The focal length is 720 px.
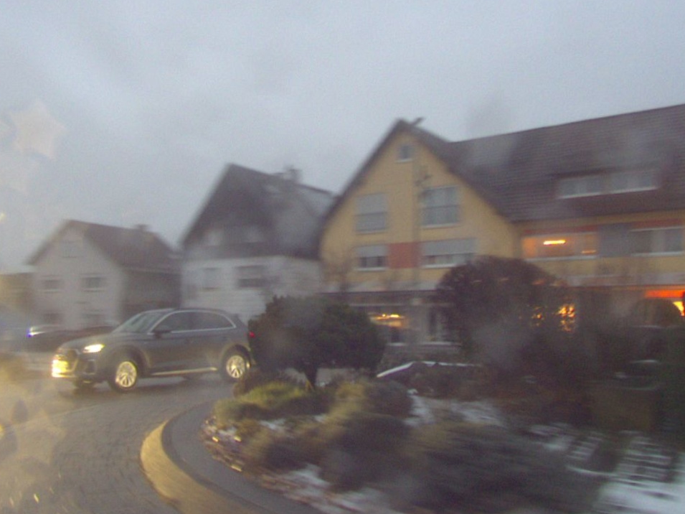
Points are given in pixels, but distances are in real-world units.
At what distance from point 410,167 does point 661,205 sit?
12499mm

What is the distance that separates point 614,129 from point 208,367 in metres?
30.9

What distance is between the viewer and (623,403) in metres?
6.26

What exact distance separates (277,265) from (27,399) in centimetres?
3341

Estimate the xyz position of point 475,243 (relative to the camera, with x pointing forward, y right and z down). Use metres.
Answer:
(37.71, 6.66, -0.64)

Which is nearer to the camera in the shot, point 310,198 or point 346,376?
point 346,376

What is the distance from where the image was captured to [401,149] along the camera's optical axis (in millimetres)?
40251

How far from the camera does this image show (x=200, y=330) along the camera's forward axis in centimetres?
1531

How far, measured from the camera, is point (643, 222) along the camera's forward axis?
1324 inches

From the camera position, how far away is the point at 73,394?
13529 millimetres

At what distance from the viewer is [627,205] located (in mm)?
33805

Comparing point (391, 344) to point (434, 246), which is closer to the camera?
point (391, 344)

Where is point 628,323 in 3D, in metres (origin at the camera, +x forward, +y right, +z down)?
(7.09, 2.65, 0.62)

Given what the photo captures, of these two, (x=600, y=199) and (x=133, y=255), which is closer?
(x=600, y=199)

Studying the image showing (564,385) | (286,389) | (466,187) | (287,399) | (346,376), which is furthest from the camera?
(466,187)

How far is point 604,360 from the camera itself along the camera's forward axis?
6.74 m

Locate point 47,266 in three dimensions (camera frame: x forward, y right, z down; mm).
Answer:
(55681, -23935, 723)

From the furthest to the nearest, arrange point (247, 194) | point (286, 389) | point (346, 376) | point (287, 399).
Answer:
point (247, 194)
point (346, 376)
point (286, 389)
point (287, 399)

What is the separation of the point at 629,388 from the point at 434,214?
33.3m

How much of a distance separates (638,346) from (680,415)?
3.24 ft

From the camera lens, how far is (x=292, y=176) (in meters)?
53.4

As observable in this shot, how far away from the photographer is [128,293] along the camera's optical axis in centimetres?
5209

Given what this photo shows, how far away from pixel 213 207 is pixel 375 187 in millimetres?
13234
